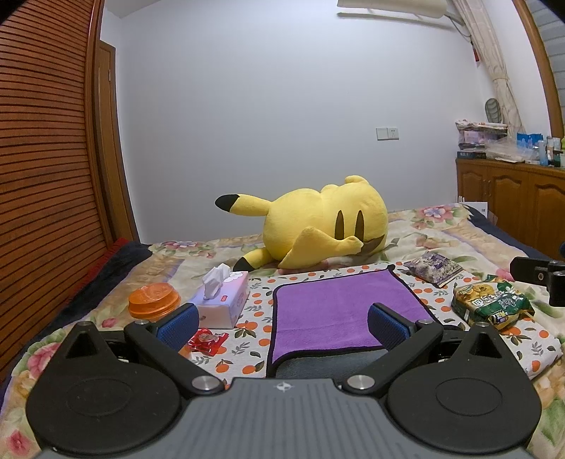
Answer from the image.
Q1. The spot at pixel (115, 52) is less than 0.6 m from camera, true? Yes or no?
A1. No

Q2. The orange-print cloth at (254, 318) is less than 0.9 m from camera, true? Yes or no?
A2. Yes

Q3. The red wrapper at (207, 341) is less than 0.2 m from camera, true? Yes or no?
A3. No

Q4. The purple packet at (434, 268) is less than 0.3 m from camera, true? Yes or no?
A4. No

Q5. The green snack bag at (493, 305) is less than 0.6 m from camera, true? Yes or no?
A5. Yes

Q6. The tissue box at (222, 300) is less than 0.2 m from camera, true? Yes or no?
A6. No

